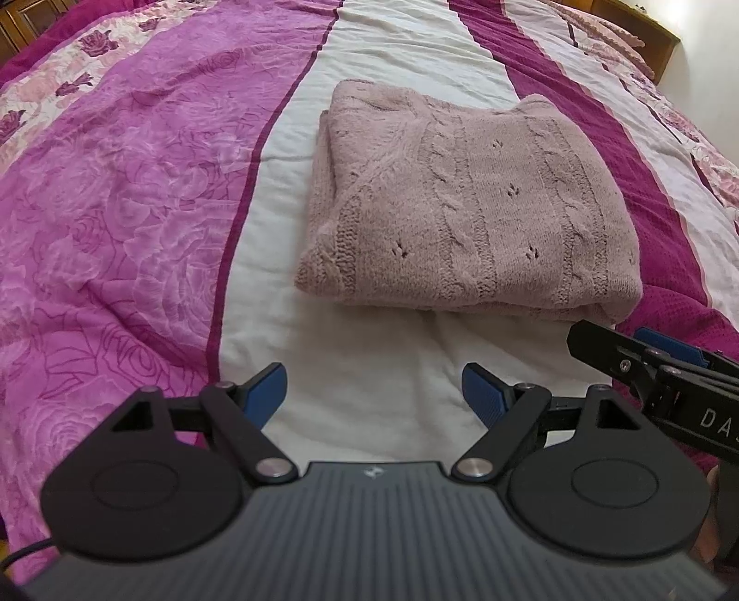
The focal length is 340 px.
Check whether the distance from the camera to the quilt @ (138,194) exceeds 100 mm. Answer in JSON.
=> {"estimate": true}
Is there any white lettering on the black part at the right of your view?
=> Yes, there is.
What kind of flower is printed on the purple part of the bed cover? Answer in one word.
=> Roses
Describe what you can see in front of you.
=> A folded pinkish knitted garment lies on a bed covered with a purple, white and magenta bedspread, with black gripper parts with blue tips in the foreground.
